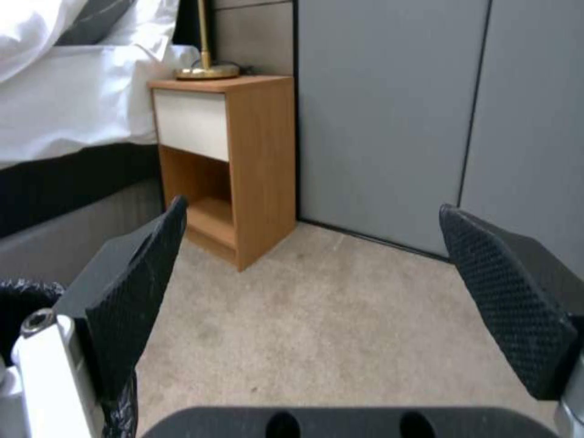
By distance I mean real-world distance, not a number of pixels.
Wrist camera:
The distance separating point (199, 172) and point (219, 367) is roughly 0.70 meters.
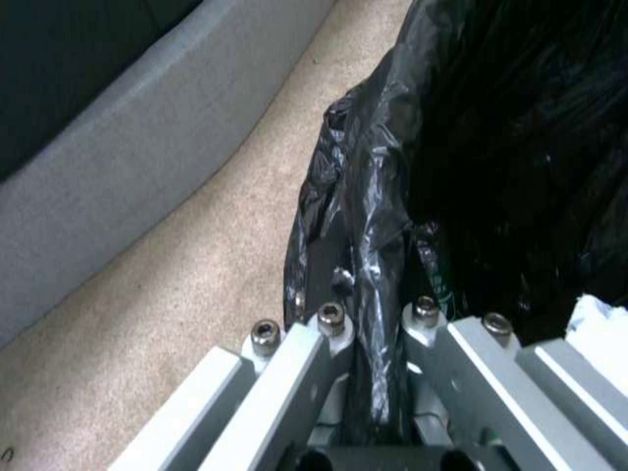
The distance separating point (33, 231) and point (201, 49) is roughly 0.29 meters.
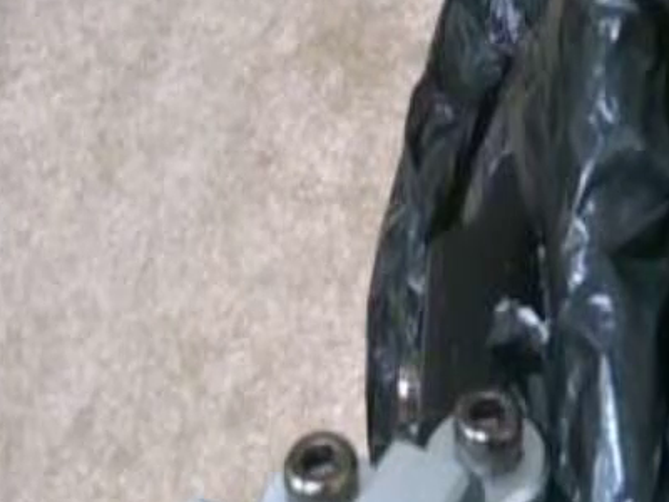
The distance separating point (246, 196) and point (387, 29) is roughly 0.13 meters.
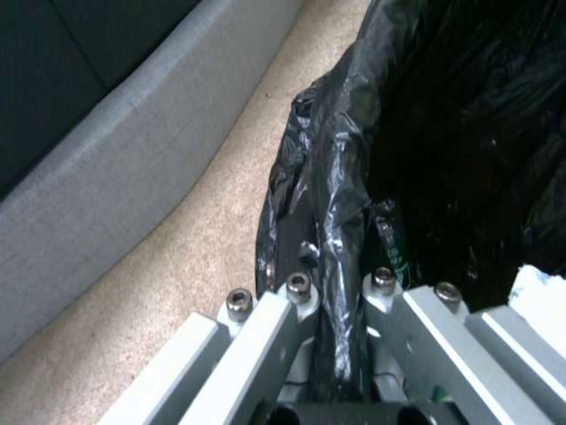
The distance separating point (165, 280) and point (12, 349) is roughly 0.26 meters.
